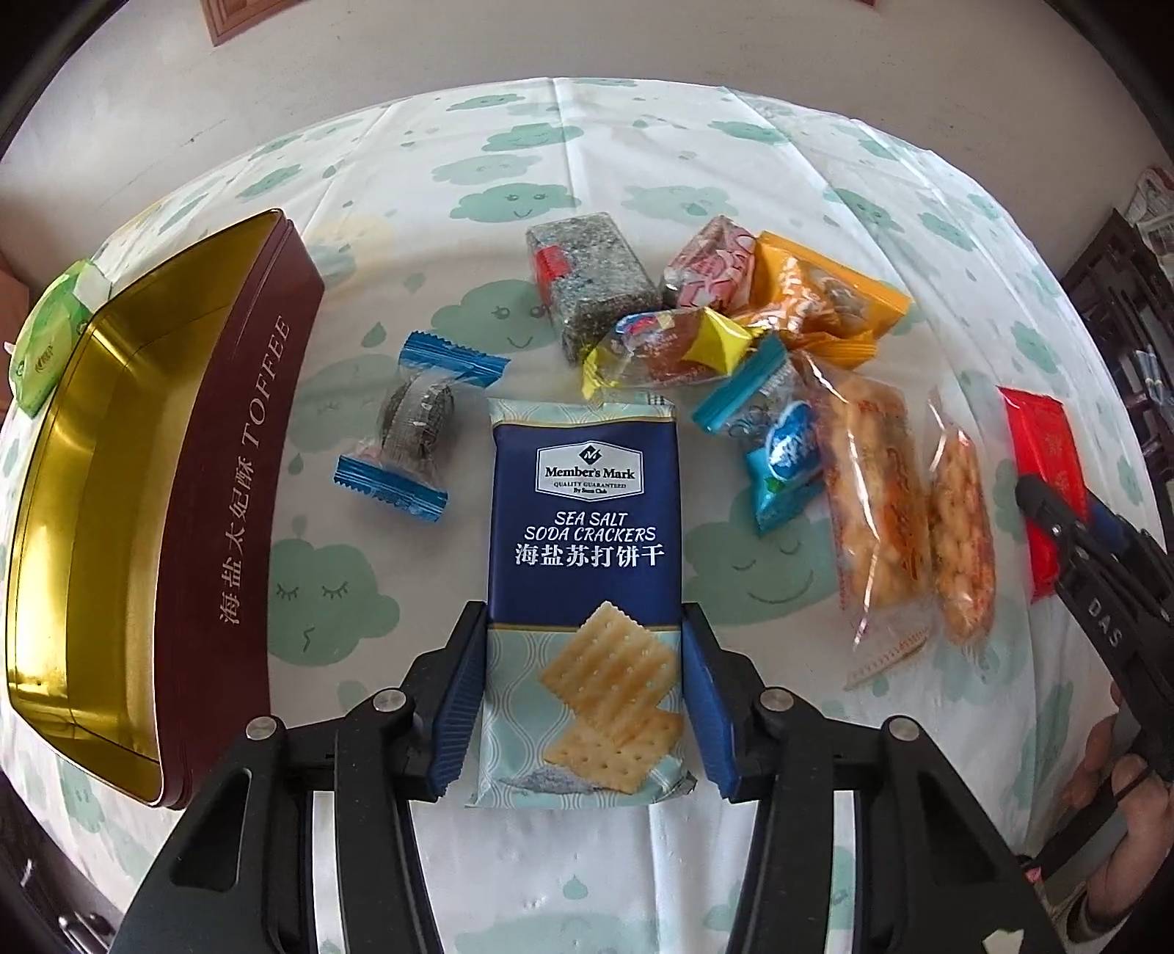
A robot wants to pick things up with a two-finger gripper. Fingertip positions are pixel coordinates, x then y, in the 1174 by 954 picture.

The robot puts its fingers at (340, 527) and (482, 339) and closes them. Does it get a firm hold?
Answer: Yes

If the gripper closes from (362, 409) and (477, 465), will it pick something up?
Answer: Yes

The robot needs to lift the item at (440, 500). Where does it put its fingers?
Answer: [[372, 409], [478, 440]]

